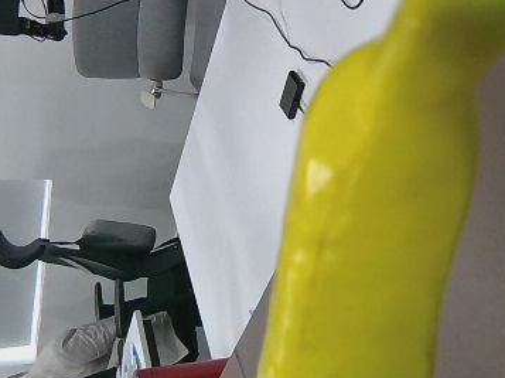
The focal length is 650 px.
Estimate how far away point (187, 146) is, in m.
1.69
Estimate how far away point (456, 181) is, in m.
0.13
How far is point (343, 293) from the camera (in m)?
0.13
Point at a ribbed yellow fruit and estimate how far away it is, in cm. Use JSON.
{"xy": [388, 146], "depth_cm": 11.9}
